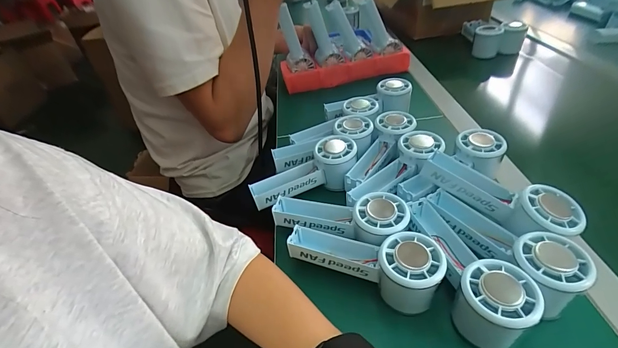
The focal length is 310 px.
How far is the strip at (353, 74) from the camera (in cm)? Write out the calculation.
Edges: (282, 78), (409, 63)
Real size ≈ 29.0 cm
Size in the image = √((409 - 282)² + (78 - 63)²) = 128 px
Depth = focal length · real size / size in the image = 310 · 29.0 / 128 = 70.2 cm
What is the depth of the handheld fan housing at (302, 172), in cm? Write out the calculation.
Edges: (258, 209), (356, 145)
Real size ≈ 15.9 cm
Size in the image = √((356 - 258)² + (209 - 145)²) = 117 px
Depth = focal length · real size / size in the image = 310 · 15.9 / 117 = 42.1 cm
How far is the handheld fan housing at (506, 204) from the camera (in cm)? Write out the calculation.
Edges: (420, 173), (586, 225)
Real size ≈ 18.7 cm
Size in the image = √((586 - 420)² + (225 - 173)²) = 174 px
Depth = focal length · real size / size in the image = 310 · 18.7 / 174 = 33.3 cm
